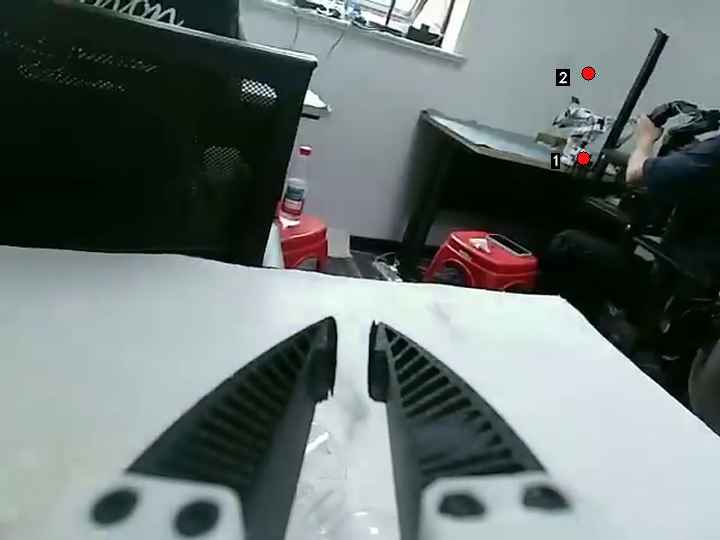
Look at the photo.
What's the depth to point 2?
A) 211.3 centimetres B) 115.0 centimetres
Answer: A
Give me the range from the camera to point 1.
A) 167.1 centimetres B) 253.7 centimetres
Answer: A
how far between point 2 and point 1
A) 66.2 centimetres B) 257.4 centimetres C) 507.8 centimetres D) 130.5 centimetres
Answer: A
